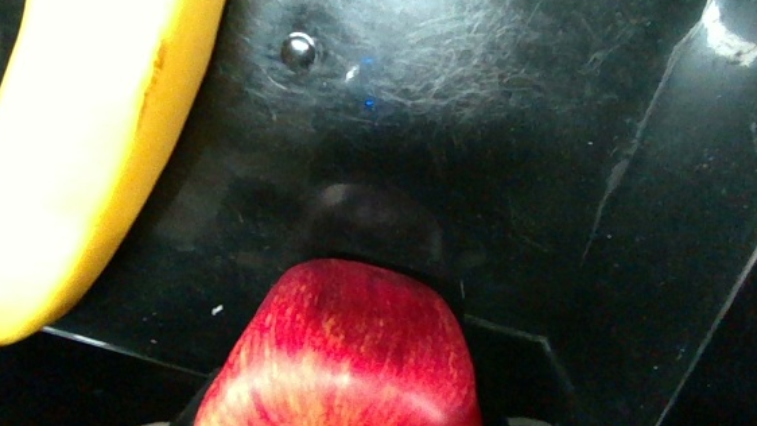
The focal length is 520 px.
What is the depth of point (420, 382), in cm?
10.4
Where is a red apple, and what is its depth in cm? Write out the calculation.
Pixel: (338, 380)
Edges: (212, 383), (476, 383)
Apparent span = 476 - 212 = 264 px
Actual span ≈ 5.6 cm
Distance = focal length * actual span / apparent span = 520 * 5.6 / 264 = 11.0 cm
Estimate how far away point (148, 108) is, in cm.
11.3
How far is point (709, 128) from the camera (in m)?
0.15
